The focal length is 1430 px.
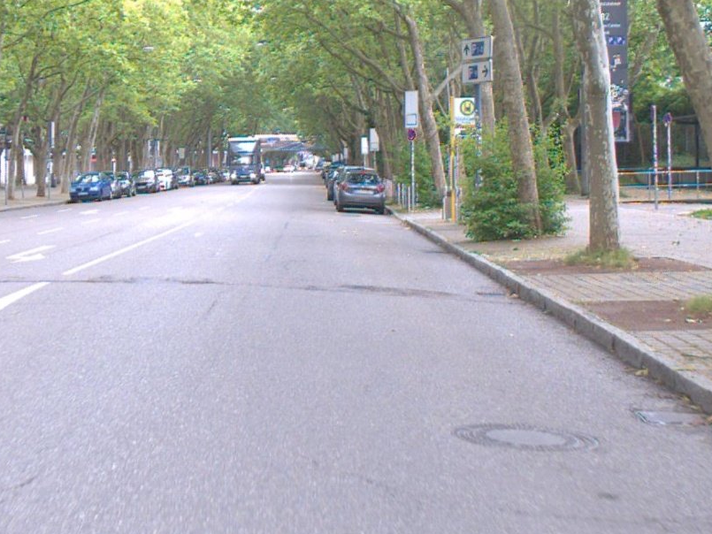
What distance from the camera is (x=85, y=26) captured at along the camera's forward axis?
2600 inches

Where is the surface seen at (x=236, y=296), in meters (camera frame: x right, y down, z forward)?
(-1.36, 0.32, 16.21)

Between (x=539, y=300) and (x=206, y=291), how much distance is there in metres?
4.20

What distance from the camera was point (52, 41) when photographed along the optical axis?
62.8 meters

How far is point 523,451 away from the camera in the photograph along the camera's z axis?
8168 millimetres

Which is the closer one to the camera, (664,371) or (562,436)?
(562,436)

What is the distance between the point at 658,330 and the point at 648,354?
4.27 feet

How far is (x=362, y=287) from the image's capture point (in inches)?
727

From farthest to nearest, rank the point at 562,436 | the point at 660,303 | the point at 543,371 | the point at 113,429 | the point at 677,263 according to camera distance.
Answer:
the point at 677,263, the point at 660,303, the point at 543,371, the point at 562,436, the point at 113,429

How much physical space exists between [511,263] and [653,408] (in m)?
12.8

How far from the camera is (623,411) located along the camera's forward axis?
32.2 ft

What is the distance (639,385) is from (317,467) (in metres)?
4.38

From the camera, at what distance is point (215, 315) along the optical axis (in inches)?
559

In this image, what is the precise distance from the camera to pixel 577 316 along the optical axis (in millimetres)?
15425

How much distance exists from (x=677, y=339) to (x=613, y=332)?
1008mm

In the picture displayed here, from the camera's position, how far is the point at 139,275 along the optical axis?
748 inches

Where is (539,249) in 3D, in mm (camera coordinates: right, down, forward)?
(3281, -314, 26354)

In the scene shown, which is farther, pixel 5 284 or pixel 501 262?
pixel 501 262

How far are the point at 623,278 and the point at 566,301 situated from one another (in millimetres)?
3687

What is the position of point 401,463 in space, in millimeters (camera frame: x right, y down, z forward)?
(225, 974, 7632)

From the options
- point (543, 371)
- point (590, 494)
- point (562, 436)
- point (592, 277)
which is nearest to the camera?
point (590, 494)

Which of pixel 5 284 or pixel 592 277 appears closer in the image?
pixel 5 284

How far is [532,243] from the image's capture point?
27613 millimetres
